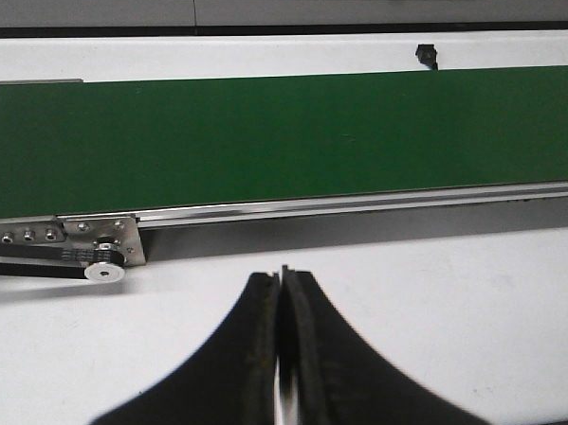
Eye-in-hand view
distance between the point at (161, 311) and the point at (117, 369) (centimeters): 5.1
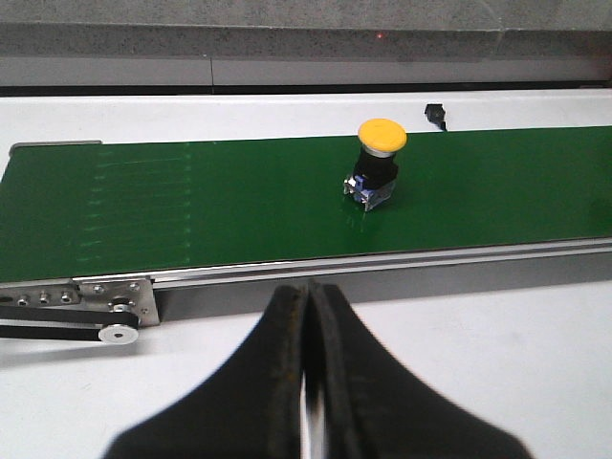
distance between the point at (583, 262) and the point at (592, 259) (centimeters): 1.1
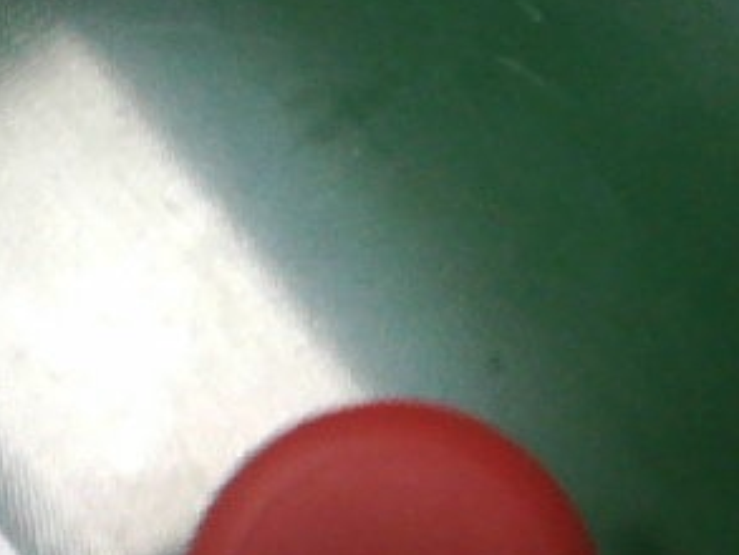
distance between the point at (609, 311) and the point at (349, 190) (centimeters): 4.4
